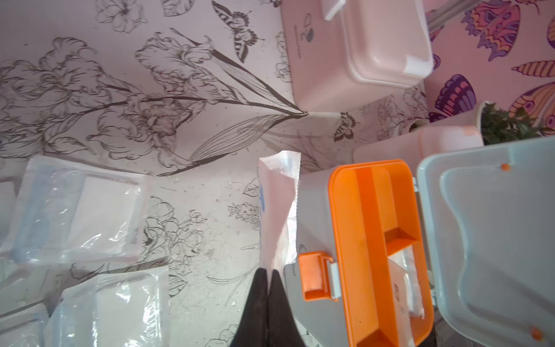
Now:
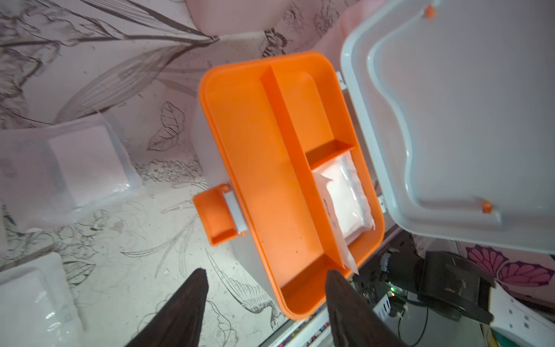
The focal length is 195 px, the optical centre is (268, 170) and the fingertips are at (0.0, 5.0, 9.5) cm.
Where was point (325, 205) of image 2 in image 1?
[395, 289]
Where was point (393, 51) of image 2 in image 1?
[467, 181]
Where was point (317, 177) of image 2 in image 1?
[391, 263]
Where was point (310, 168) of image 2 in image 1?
[386, 254]
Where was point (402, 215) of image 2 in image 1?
[450, 313]
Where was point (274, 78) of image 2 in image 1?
[370, 176]
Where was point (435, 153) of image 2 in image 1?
[492, 271]
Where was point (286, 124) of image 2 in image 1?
[371, 212]
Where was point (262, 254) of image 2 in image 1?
[348, 317]
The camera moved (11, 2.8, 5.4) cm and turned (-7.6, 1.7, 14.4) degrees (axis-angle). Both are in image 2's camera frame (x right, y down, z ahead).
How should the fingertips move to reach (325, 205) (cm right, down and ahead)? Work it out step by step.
Match in image 1: (395, 289)
Lens distortion: small
With the camera's turn undone = (395, 289) rotated by (7.6, -1.7, -14.4) degrees = (401, 223)
Disparity in x = 401 - 325 = 76 px
Pixels from centre = 401 - 268 = 133 px
Depth = (focal length * move right - pixels from centre * move ahead) / disparity = (195 * 11 - 133 * 5.4) / 76 = (2145 - 718.2) / 76 = 1426.8 / 76 = 18.8 cm
Right of the camera: about 5.5 cm
Down from the camera: about 3.2 cm
Offset = (right, down, depth) - fingertips = (5.5, 3.2, 18.8) - (0.0, 5.0, 9.5) = (5.5, -1.8, 9.3) cm
Between the fingers? no
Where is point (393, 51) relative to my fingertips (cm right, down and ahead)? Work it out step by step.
Match in image 1: (467, 181)
Lens distortion: small
With the camera's turn undone = (467, 181) rotated by (7.6, -1.7, -14.4) degrees = (452, 107)
Disparity in x = 452 - 393 = 59 px
Pixels from centre = 452 - 268 = 184 px
Depth = (focal length * move right - pixels from centre * move ahead) / disparity = (195 * 11 - 184 * 5.4) / 59 = (2145 - 993.6) / 59 = 1151.4 / 59 = 19.5 cm
Right of the camera: about 12.7 cm
Down from the camera: about -11.2 cm
Offset = (right, down, depth) - fingertips = (12.7, -11.2, 19.5) - (0.0, 5.0, 9.5) = (12.7, -16.2, 10.0) cm
Between the fingers? no
